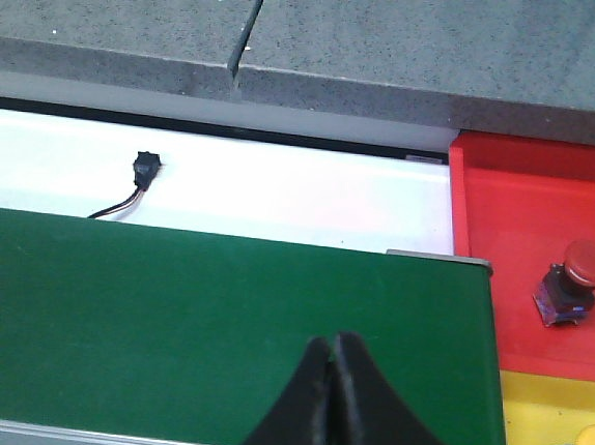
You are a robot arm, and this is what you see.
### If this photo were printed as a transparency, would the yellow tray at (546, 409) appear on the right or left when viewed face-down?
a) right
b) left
b

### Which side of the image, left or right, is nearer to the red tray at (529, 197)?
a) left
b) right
b

